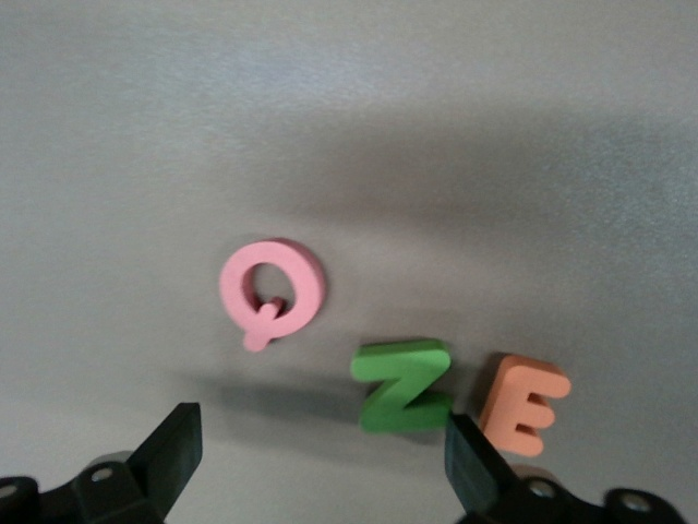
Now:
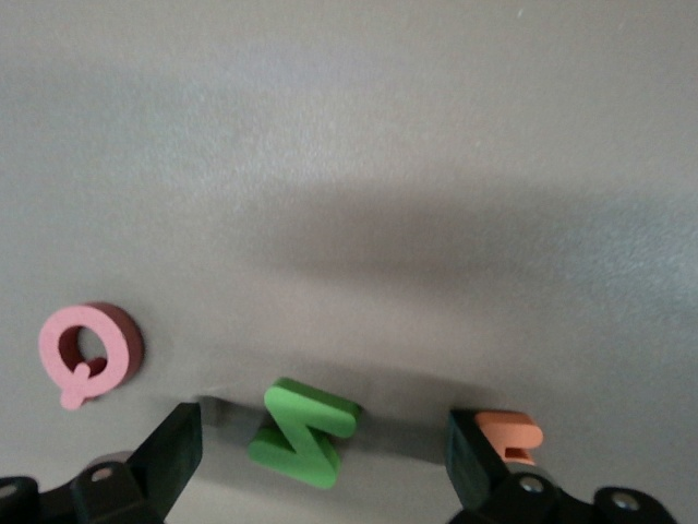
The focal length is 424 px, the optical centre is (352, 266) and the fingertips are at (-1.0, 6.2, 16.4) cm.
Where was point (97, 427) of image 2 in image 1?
[272, 370]
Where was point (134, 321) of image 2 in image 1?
[318, 259]
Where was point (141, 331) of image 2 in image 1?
[324, 269]
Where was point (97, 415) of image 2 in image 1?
[274, 358]
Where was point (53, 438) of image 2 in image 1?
[230, 380]
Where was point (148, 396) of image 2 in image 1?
[326, 337]
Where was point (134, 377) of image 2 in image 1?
[316, 317]
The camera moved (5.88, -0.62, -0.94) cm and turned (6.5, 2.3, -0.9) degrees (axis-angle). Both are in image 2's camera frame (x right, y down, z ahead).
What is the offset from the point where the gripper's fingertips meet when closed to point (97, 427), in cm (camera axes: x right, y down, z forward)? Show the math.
Match in image 1: (272, 370)
Lens distortion: small
Corrected for the turn = (272, 370) rotated by (-6.5, -2.3, 0.9) degrees = (249, 422)
Shift in x = 249 - 97 = 152 px
Pixels from centre = 249 - 352 = -103 px
Depth = (focal length * move right - pixels from centre * move ahead) / shift = (424 * 5.88 - (-103) * (-0.94)) / 152 = (2493.12 - 96.82) / 152 = 2396.3 / 152 = 15.8 cm
Right of the camera ~ -9.7 cm
Down from the camera ~ 6.0 cm
Offset = (right, down, depth) - fingertips = (-9.7, 6.0, 15.8) - (-1.0, 6.2, 16.4) = (-8.7, -0.2, -0.6) cm
Between the fingers? no
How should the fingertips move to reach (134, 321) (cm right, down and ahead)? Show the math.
Match in image 1: (318, 259)
Lens distortion: small
Corrected for the turn = (318, 259) rotated by (-6.5, -2.3, 0.9) degrees = (300, 307)
Shift in x = 300 - 134 = 166 px
Pixels from centre = 300 - 352 = -52 px
Depth = (focal length * move right - pixels from centre * move ahead) / shift = (424 * 5.88 - (-52) * (-0.94)) / 166 = (2493.12 - 48.88) / 166 = 2444.24 / 166 = 14.7 cm
Right of the camera = (x - centre x) * depth / focal length = (134 - 352) * 14.7 / 424 = -7.6 cm
Down from the camera = (y - centre y) * depth / focal length = (321 - 266) * 14.7 / 424 = 1.9 cm
Offset = (right, down, depth) - fingertips = (-7.6, 1.9, 14.7) - (-1.0, 6.2, 16.4) = (-6.6, -4.3, -1.7) cm
Between the fingers? no
